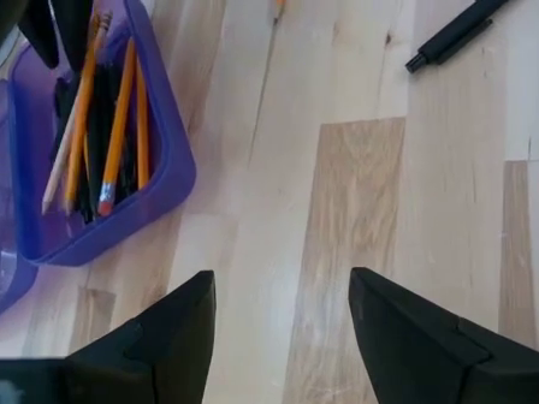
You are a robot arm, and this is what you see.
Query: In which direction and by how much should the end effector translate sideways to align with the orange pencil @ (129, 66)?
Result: left: 104 mm
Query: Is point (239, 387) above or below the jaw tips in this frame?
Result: below
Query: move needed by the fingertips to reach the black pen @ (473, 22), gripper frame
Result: right: 100 mm, up: 82 mm, forward: 117 mm
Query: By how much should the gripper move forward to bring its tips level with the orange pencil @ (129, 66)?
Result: 224 mm
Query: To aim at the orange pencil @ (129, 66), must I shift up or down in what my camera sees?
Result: up
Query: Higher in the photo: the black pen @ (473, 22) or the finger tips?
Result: the black pen @ (473, 22)
